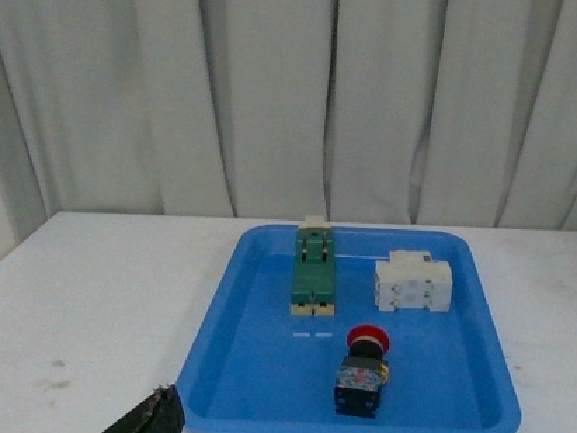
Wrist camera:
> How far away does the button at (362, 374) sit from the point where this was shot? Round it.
44 centimetres.
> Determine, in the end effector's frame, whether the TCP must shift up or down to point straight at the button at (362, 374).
Down.
